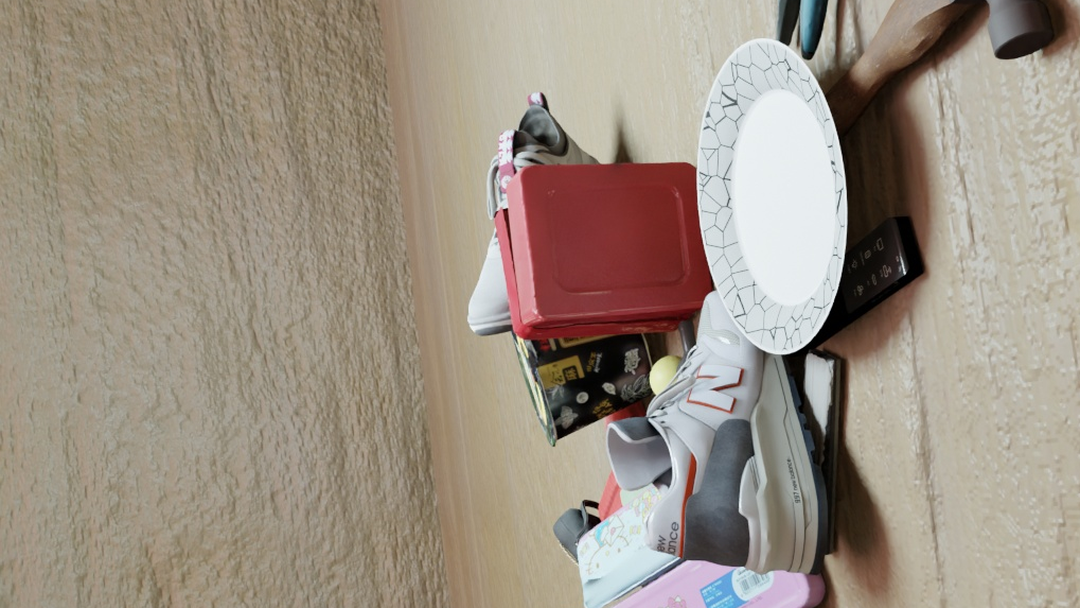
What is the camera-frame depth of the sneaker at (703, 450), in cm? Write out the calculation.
Edge pixels: (716, 292), (716, 564)
True size across the line of sight ≈ 18.2 cm
Size in pixels = 564 − 292 = 272 px
Focal length ≈ 970 px
Distance = focal length × true size ÷ size in pixels = 970 × 18.2 ÷ 272 = 64.9 cm
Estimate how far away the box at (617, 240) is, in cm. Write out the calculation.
Edge pixels: (500, 250), (705, 251)
True size across the line of sight ≈ 16.7 cm
Size in pixels = √((705 − 500)² + (251 − 250)²) = 205 px
Distance = focal length × true size ÷ size in pixels = 970 × 16.7 ÷ 205 = 79.0 cm
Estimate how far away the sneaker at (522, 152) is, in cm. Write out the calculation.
Edge pixels: (567, 133), (468, 324)
True size across the line of sight ≈ 19.4 cm
Size in pixels = √((567 − 468)² + (324 − 133)²) = 215 px
Distance = focal length × true size ÷ size in pixels = 970 × 19.4 ÷ 215 = 87.5 cm
